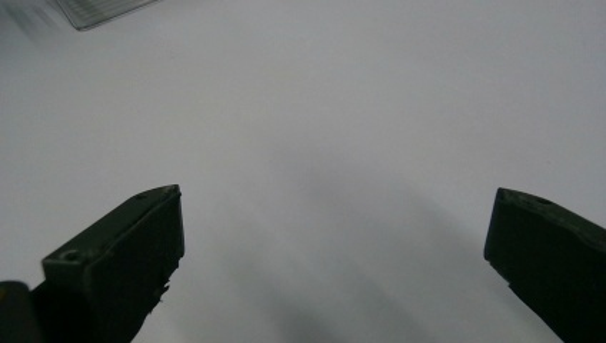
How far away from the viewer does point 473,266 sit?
0.14 m

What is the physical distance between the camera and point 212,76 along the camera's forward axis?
0.751ft

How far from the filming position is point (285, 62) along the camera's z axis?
0.771 feet

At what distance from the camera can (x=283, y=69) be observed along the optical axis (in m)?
0.23

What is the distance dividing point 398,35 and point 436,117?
97 millimetres

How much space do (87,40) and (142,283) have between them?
28.9 cm

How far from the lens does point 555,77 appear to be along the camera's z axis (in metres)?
0.21

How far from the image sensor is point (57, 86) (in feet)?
0.76

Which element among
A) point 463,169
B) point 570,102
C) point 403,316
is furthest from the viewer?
point 570,102

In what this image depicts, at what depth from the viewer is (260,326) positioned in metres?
0.12

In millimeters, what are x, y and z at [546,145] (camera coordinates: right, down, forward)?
(138, -15, 174)

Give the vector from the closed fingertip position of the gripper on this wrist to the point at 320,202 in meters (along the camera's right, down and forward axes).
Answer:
(0.000, 0.009, 0.047)

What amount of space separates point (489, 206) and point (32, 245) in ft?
0.75

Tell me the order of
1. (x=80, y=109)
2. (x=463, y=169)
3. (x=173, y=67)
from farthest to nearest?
(x=173, y=67)
(x=80, y=109)
(x=463, y=169)

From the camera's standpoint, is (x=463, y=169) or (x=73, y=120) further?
(x=73, y=120)

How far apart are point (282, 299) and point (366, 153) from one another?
0.299ft

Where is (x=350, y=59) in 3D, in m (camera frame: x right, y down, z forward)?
(0.036, -0.084, 0.233)

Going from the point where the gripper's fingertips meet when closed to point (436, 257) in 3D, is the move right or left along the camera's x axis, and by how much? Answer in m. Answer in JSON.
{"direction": "right", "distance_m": 0.051}

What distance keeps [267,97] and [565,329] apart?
0.606ft

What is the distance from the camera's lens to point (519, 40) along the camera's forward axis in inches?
9.36

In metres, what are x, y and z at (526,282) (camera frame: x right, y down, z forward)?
(0.056, 0.028, 0.078)

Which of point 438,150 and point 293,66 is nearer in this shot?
point 438,150

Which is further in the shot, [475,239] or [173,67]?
[173,67]

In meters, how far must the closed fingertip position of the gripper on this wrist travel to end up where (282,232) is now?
0.05

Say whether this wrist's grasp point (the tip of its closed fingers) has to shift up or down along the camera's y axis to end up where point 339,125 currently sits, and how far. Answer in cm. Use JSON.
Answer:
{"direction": "up", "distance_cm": 3.5}

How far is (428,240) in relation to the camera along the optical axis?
14.4cm
